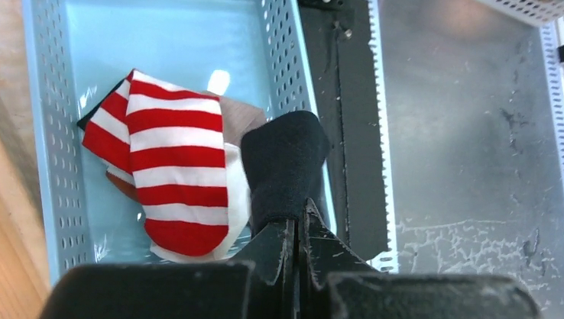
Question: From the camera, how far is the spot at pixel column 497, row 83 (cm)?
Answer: About 49.8 centimetres.

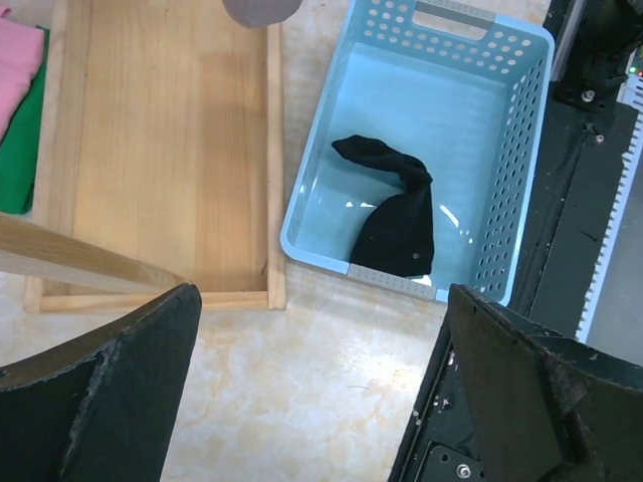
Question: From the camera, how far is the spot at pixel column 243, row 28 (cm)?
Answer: About 50.4 centimetres.

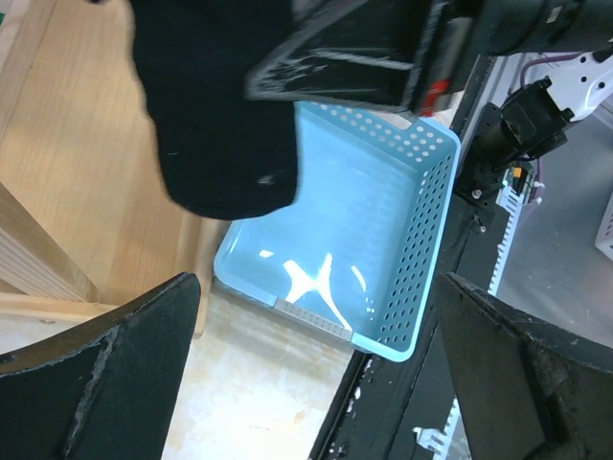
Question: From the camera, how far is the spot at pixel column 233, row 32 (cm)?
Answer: About 18.4 centimetres.

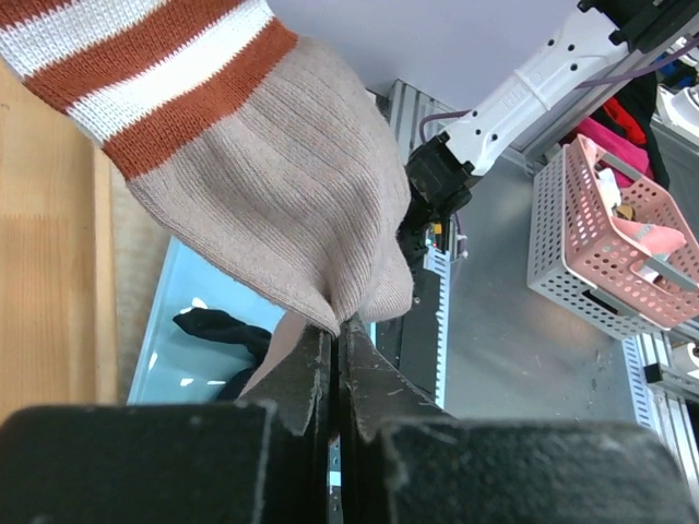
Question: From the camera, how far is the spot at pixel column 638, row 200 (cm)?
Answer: About 85.1 centimetres.

